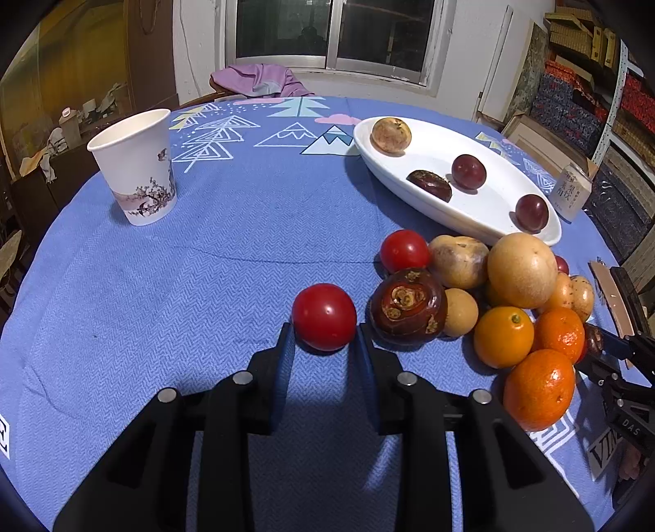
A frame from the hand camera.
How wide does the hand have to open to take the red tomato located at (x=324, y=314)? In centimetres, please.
Close to 3 cm.
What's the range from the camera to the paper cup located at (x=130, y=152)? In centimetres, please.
Maybe 12 cm.
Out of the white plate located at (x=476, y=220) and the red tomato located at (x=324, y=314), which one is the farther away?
the white plate
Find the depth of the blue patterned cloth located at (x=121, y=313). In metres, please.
0.12 m.
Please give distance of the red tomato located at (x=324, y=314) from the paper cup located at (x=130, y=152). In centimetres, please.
They're about 17 cm apart.
